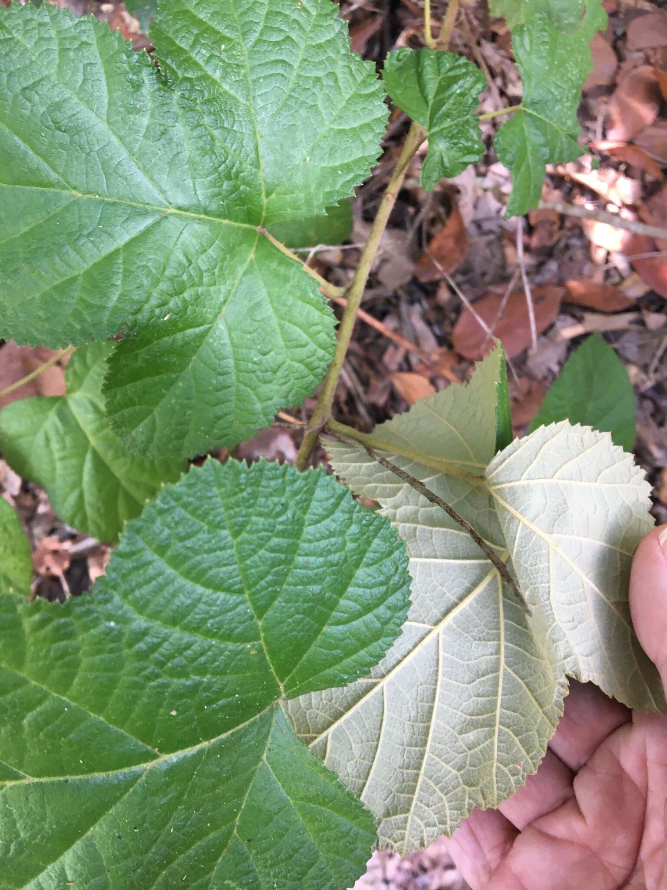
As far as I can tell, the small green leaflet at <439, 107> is 23 cm from the camera.
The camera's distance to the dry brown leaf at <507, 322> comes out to 35 cm.
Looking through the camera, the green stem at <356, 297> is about 26 cm away.
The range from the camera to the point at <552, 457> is 23 cm.
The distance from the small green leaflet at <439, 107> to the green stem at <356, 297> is 6 cm.
